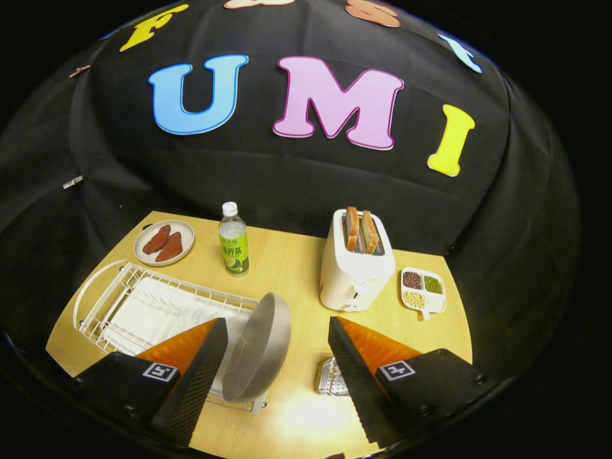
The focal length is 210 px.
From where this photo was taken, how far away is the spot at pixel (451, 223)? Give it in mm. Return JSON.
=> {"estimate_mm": 716}
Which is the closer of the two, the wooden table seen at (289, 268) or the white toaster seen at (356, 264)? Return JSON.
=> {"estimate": "white toaster"}
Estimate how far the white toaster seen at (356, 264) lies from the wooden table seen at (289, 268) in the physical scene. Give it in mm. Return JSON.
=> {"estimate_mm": 213}
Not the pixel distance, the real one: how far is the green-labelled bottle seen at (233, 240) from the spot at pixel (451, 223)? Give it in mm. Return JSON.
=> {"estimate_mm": 816}
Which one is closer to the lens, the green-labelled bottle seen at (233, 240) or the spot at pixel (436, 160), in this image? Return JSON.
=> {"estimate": "green-labelled bottle seen at (233, 240)"}
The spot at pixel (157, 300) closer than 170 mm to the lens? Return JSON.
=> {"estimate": false}
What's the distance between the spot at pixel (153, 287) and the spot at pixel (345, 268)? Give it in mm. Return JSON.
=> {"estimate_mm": 435}
